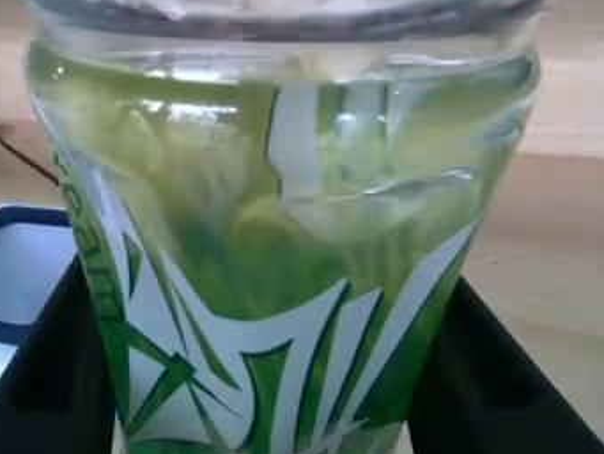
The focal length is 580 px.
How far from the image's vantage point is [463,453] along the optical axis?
84mm

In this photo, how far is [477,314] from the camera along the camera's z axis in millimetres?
100

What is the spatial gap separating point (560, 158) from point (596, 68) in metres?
0.071

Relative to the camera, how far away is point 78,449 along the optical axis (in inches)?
2.75

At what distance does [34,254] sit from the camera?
0.291m

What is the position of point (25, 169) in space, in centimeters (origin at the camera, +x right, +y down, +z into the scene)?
(-26.4, -5.6, 52.3)

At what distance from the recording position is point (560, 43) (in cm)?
47.4

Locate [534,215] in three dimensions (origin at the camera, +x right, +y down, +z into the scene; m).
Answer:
(0.160, -0.007, 0.437)

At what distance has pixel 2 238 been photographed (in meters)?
0.290

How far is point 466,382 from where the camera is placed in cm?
8.9

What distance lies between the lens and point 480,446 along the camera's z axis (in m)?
0.079

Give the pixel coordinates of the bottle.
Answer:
(282, 275)
